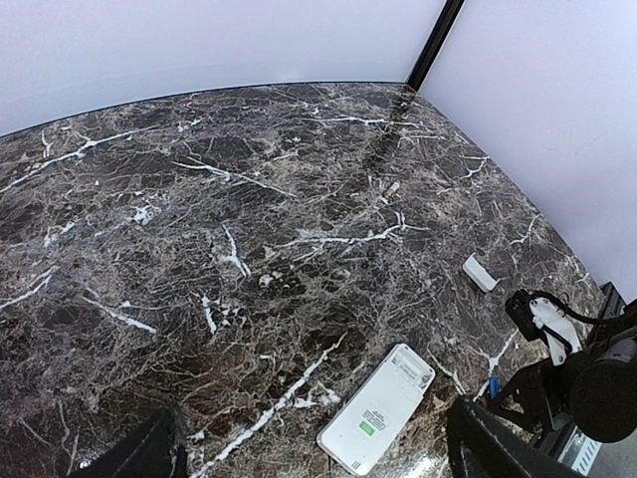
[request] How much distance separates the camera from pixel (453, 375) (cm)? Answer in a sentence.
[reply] The range from the camera to pixel (453, 375) is 33.6 cm.
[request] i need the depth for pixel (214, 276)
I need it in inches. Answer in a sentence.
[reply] In this image, the depth of pixel (214, 276) is roughly 13.3 in.
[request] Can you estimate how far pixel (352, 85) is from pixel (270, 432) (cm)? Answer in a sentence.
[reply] The segment joining pixel (270, 432) and pixel (352, 85) has a length of 68.8 cm.
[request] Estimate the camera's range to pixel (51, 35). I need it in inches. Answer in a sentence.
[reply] Seen from the camera, pixel (51, 35) lies at a depth of 13.0 in.
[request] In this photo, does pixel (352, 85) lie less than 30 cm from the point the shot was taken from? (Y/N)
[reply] N.
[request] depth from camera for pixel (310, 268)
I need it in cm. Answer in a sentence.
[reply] The range from the camera to pixel (310, 268) is 37.5 cm.
